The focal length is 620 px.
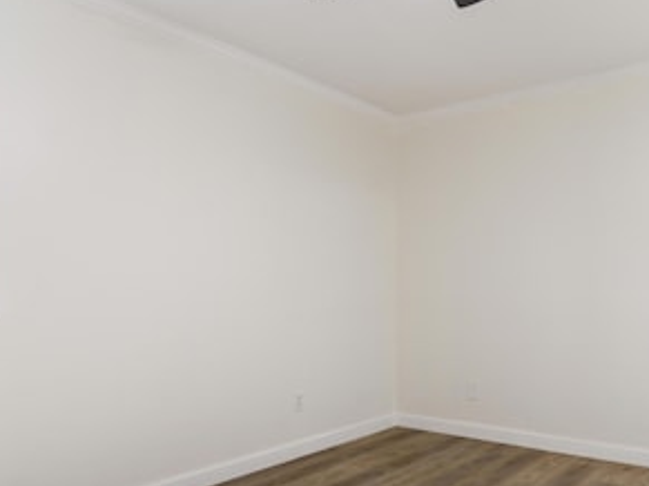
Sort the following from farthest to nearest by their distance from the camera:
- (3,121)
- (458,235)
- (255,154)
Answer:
(458,235)
(255,154)
(3,121)

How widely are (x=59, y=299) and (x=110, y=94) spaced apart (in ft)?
3.38

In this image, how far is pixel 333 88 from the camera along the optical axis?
4.37m

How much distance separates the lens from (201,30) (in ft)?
11.4

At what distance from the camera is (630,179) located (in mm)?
3886

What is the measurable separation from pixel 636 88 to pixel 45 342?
3.67 metres

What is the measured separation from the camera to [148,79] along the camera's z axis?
3.29 metres

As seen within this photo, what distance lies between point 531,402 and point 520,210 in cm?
135

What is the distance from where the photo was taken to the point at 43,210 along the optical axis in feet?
9.22

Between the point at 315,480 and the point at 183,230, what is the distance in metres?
1.60

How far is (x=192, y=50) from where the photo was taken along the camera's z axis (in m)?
3.53

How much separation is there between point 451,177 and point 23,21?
301 centimetres

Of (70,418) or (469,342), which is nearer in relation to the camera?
(70,418)

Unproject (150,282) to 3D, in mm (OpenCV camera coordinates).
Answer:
(-895, 214, 3207)

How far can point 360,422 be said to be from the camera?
449 centimetres

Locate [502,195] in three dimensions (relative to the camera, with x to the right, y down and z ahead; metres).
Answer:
(1.29, -0.33, 4.45)

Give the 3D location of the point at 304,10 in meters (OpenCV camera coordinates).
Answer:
(-0.09, -1.15, 3.22)

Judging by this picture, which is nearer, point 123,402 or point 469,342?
point 123,402

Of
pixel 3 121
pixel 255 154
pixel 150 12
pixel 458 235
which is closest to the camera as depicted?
pixel 3 121

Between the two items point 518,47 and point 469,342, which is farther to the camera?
point 469,342

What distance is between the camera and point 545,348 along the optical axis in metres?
4.15

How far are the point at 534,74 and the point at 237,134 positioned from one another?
194cm

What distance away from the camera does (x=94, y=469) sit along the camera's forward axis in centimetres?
287
